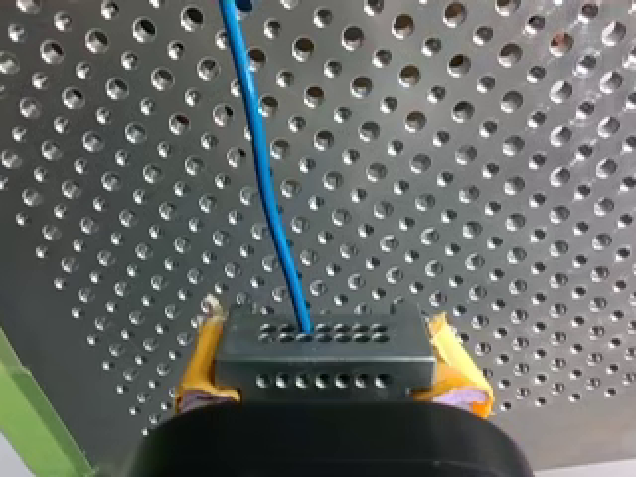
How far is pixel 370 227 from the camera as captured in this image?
292 millimetres

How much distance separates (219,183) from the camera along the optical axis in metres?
0.279

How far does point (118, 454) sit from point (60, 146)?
220mm

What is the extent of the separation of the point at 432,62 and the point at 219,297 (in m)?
0.157

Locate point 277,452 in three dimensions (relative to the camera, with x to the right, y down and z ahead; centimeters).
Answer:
(-0.5, 2.7, 7.5)

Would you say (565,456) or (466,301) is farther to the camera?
(565,456)

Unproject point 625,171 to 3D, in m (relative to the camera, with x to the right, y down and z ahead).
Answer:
(0.138, -0.030, 0.272)

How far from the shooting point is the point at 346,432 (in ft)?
0.256

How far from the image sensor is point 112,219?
0.946 feet

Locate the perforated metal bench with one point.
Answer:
(533, 199)

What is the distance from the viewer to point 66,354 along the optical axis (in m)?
0.339

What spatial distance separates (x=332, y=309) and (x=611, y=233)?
0.142 m

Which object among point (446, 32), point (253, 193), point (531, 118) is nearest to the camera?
point (446, 32)

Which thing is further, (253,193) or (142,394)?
(142,394)

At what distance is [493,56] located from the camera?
24.4 centimetres

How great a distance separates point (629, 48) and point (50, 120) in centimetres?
24.1

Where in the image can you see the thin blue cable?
(269, 179)

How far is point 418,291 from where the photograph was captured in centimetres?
31.3

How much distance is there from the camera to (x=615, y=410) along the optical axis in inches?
14.16
